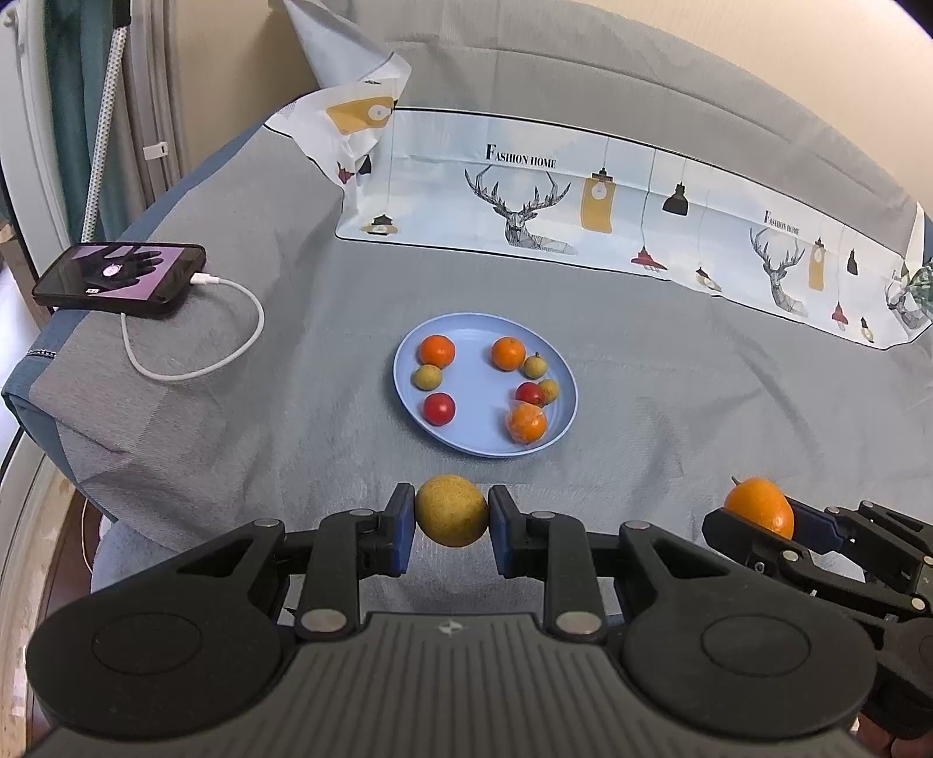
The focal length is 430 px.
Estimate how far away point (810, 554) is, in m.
0.114
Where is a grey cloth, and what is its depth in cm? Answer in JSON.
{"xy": [698, 390], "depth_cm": 52.3}
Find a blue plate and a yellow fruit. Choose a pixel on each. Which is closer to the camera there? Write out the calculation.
Blue plate: pixel (481, 390), depth ≈ 46.5 cm
Yellow fruit: pixel (452, 511), depth ≈ 12.8 cm
Depths: 12.8 < 46.5
Closer: yellow fruit
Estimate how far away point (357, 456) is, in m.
0.387
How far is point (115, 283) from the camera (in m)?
0.247
